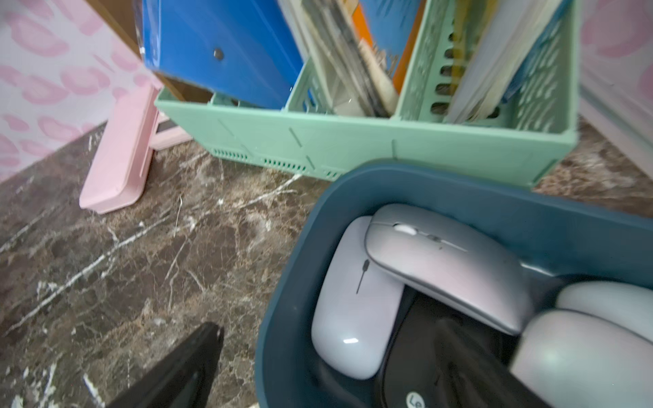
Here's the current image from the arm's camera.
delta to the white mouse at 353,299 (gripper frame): 21 mm right; 46 mm down; 60 mm forward
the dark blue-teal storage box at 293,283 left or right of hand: left
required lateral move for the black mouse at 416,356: right
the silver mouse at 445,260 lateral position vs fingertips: 75 mm right
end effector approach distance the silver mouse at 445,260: 52 mm
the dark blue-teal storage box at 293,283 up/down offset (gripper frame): 27 mm down
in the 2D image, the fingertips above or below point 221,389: above
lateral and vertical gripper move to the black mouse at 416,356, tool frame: 59 mm right; 60 mm down
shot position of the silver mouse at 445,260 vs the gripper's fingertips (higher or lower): higher
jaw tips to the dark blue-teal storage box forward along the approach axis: 55 mm
